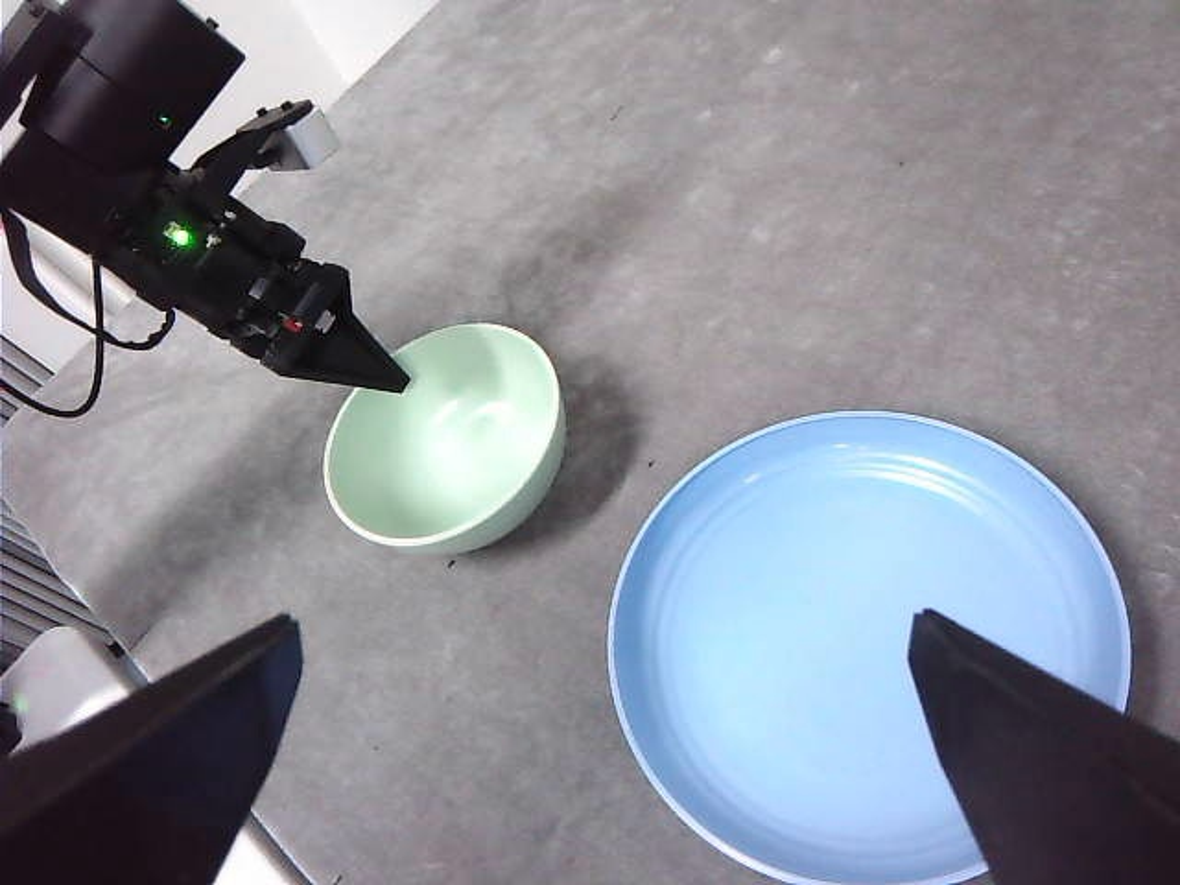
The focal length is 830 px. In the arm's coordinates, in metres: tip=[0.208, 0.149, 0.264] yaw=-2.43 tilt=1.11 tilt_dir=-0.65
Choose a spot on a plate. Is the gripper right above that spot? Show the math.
Plate: pixel (867, 646)
Spot straight below the gripper: below the picture
Gap right in the picture ~ 0.020 m
Gap up in the picture ~ 0.101 m
Picture right, in the arm's axes = (cos(yaw), sin(yaw)) = (cos(-2.43), sin(-2.43)) = (-0.757, -0.653)
Picture up, in the arm's axes = (-sin(yaw), cos(yaw)) = (0.653, -0.757)
Move = gap right * picture right + gap up * picture up = 0.020 * (-0.757, -0.653) + 0.101 * (0.653, -0.757) = (0.051, -0.090) m
Target = tip + move = (0.208, 0.149) + (0.051, -0.090) = (0.259, 0.059) m
Length of the move = sqrt(0.051**2 + (-0.090)**2) = 0.103 m
Lined up (within 0.02 m)? 0.103 >= 0.02, so no
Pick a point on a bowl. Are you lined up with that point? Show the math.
Bowl: pixel (447, 441)
Spot straight below the gripper: below the picture
Gap right in the picture ~ -0.189 m
Gap up in the picture ~ 0.257 m
Picture right, in the arm's axes = (cos(yaw), sin(yaw)) = (cos(-2.43), sin(-2.43)) = (-0.757, -0.653)
Picture up, in the arm's axes = (-sin(yaw), cos(yaw)) = (0.653, -0.757)
Move = gap right * picture right + gap up * picture up = -0.189 * (-0.757, -0.653) + 0.257 * (0.653, -0.757) = (0.311, -0.071) m
Target = tip + move = (0.208, 0.149) + (0.311, -0.071) = (0.519, 0.078) m
Length of the move = sqrt(0.311**2 + (-0.071)**2) = 0.319 m
Lined up (within 0.02 m)? 0.319 >= 0.02, so no
